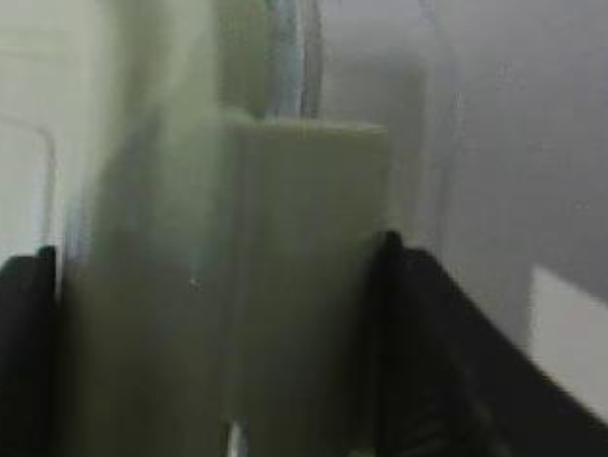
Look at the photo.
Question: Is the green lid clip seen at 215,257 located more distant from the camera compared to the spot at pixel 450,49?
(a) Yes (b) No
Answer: (b) No

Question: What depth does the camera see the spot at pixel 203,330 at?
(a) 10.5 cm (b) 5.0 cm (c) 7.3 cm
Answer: (a) 10.5 cm

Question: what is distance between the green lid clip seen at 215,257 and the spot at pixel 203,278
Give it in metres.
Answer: 0.003 m

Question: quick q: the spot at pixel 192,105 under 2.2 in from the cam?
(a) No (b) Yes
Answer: (a) No

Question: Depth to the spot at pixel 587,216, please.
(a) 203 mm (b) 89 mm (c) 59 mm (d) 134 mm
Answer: (d) 134 mm

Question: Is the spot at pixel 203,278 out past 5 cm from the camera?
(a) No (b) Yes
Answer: (b) Yes

